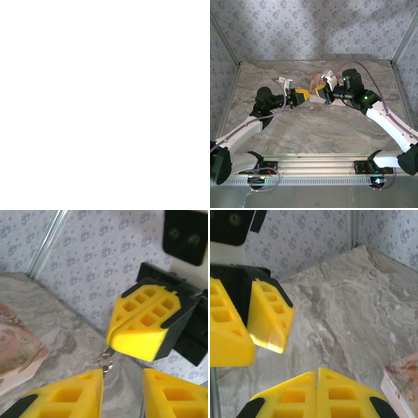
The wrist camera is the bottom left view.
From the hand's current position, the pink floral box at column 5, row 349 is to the left.
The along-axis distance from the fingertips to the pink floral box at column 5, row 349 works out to 19 cm.
